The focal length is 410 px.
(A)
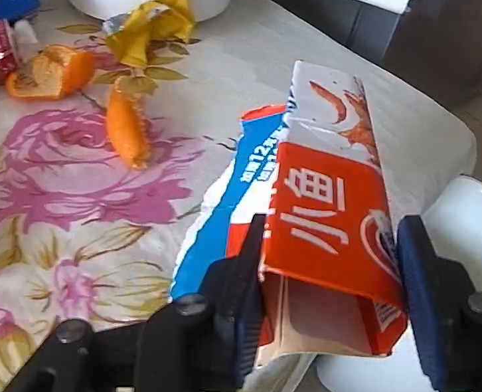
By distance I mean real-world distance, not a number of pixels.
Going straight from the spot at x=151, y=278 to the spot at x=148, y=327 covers 6.3in.
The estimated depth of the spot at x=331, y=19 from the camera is 24.3in.
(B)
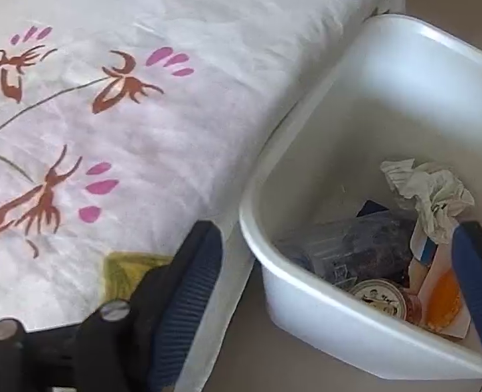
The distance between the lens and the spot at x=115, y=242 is 5.4in.
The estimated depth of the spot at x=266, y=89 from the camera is 6.7in.
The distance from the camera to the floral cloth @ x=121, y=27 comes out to 7.5in.
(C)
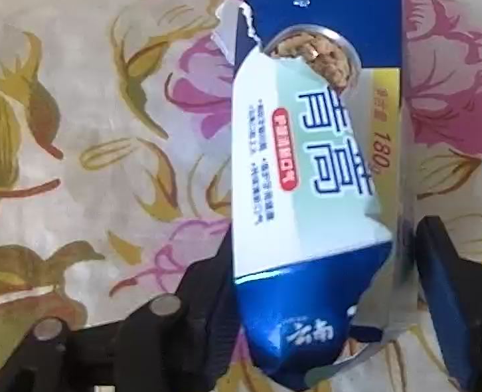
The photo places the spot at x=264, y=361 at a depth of 3.4in.
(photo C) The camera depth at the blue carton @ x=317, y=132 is 3.6in.
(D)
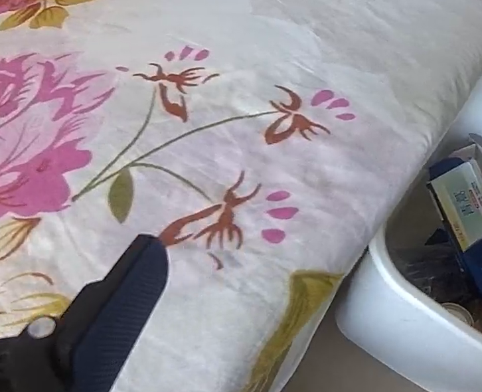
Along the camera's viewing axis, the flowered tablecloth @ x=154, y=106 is 8.1in out.
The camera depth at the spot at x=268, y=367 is 6.2in.
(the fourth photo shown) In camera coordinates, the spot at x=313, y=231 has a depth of 6.7in.
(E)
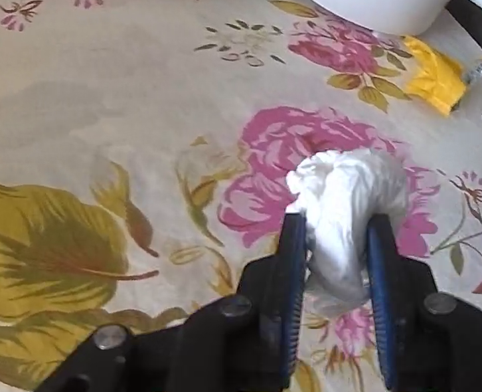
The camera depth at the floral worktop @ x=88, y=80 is 10.7in.
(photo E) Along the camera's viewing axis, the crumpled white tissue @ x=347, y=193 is 4.3in out.
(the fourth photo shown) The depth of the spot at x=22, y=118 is 8.1in.
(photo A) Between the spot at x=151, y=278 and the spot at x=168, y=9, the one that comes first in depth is the spot at x=151, y=278.
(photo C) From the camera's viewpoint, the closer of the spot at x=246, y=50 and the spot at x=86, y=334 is the spot at x=86, y=334.
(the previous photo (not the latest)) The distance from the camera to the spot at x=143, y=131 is 7.8in.
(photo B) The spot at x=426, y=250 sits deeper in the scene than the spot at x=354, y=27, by 4.7in.
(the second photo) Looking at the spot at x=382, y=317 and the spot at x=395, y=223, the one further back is the spot at x=395, y=223.
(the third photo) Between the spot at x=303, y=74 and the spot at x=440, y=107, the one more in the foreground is the spot at x=303, y=74.
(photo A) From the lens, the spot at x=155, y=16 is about 13.7in away.
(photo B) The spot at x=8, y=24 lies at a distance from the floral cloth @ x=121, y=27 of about 3.1in.
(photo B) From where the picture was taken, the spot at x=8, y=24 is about 7.7in away.
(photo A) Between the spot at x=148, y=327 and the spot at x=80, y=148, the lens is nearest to the spot at x=148, y=327.
